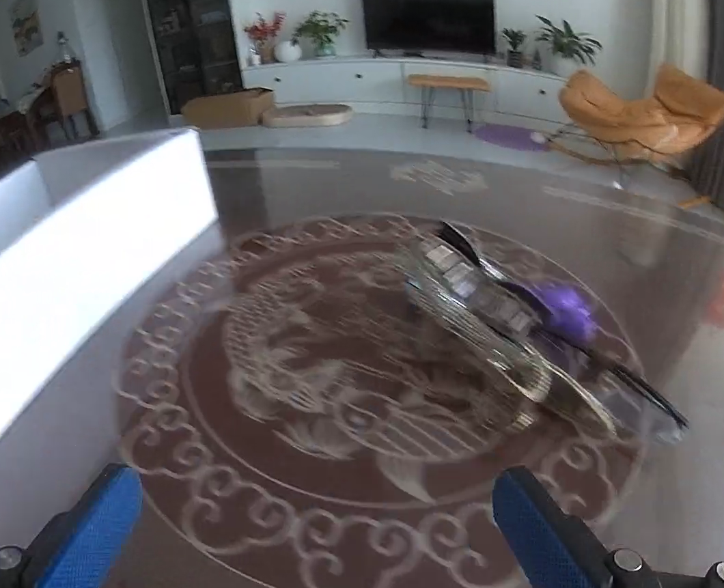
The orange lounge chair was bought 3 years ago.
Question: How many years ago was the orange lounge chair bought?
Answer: It was bought 3 years ago.

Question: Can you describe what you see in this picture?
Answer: A dark, decorated tabletop holds a blurry pile of shiny and purple items beside a white open box, with a living room with plants, a TV and an orange lounge chair beyond it.

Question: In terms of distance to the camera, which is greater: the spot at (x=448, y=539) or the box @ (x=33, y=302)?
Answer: It's the box @ (x=33, y=302).

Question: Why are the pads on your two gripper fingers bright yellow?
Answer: They aren't yellow; they're blue.

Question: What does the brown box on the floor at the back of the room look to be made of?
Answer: It looks like it is made of cardboard.

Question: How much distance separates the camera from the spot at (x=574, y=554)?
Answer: Close to 6.4 cm.

